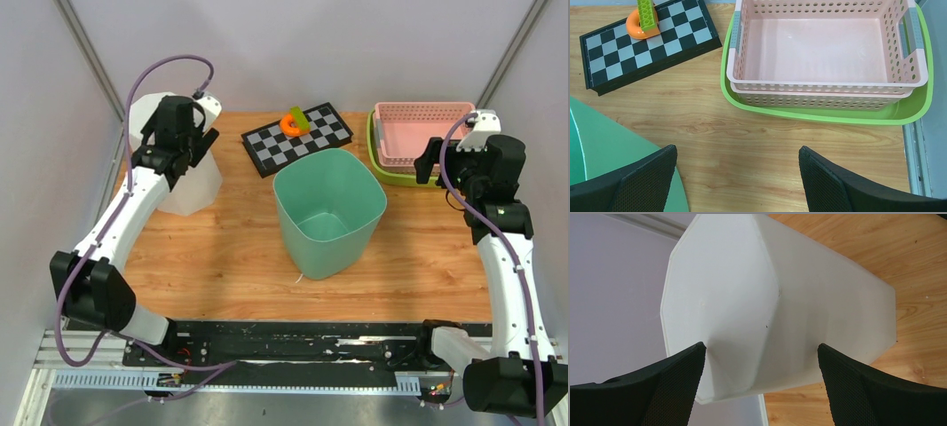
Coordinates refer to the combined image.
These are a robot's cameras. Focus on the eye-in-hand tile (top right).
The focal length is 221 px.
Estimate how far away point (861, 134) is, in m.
0.418
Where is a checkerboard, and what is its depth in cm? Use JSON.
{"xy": [650, 43], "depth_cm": 50.2}
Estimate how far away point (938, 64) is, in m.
0.408
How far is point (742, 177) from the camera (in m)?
0.418
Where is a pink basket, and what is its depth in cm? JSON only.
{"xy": [828, 48], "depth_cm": 44.4}
